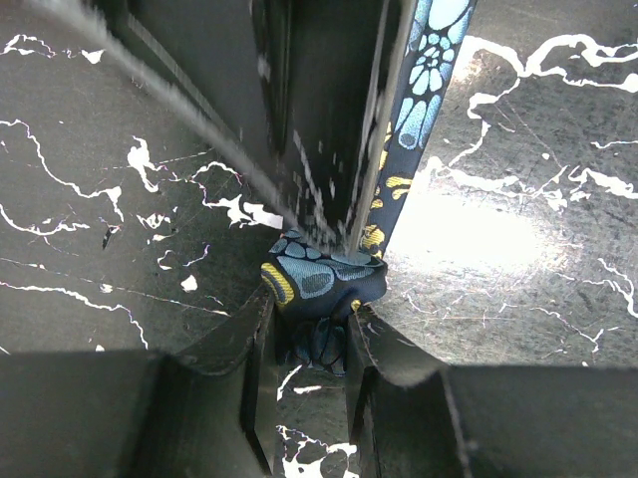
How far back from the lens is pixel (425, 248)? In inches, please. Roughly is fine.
Roughly 6in.
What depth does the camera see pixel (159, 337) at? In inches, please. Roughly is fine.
Estimated at 6in.
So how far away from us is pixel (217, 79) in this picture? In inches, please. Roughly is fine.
The camera is 3in from pixel (217, 79).
